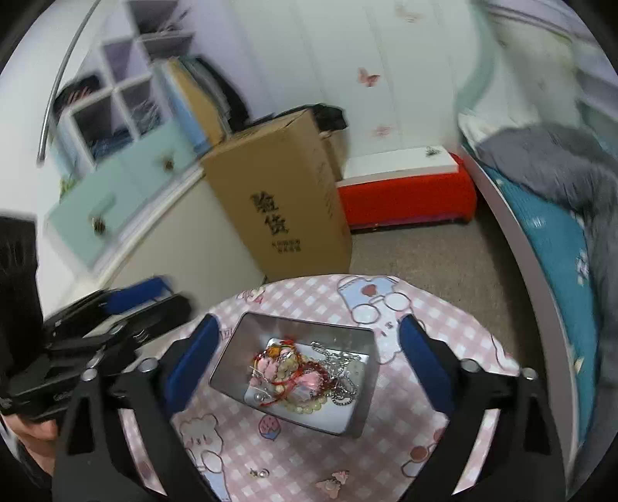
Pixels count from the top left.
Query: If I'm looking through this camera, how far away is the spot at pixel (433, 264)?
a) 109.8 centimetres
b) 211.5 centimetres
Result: a) 109.8 centimetres
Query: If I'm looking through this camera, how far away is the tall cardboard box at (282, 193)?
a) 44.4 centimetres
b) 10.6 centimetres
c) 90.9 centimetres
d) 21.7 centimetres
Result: c) 90.9 centimetres
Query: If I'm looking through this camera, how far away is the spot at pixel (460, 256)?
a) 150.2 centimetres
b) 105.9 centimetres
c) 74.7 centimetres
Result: b) 105.9 centimetres
